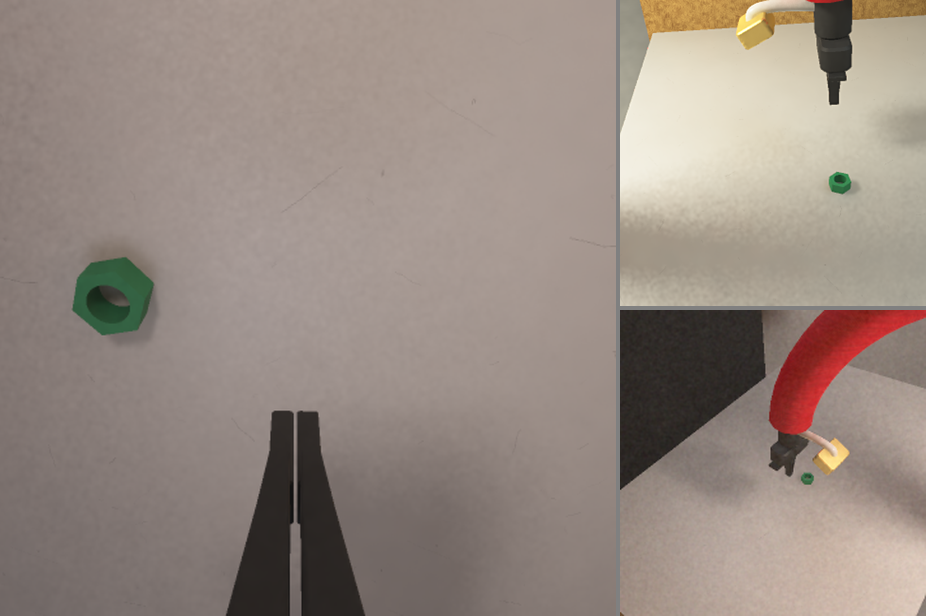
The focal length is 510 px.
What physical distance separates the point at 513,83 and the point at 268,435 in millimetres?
173

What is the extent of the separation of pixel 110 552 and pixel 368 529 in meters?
0.147

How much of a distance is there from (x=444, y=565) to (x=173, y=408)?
176 millimetres

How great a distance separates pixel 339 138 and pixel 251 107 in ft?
0.103

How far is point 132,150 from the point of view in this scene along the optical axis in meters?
0.177

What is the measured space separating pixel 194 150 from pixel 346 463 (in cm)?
16.0

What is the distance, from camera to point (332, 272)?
0.655ft

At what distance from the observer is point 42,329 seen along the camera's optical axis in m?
0.214

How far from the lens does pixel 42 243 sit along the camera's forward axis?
19.4 cm

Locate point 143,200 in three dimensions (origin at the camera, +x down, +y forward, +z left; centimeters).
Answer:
(-3.9, 18.6, 6.0)

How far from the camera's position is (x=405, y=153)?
17.8 cm

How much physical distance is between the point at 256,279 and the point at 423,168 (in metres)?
0.074

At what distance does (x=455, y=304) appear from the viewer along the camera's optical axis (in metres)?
0.207

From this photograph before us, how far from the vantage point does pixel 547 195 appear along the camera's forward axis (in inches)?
7.27

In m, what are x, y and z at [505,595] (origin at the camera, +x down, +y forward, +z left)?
(0.164, 0.300, -0.113)

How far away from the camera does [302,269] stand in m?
0.199

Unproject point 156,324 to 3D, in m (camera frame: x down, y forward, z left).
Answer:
(0.007, 0.212, 0.063)

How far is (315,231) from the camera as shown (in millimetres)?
192
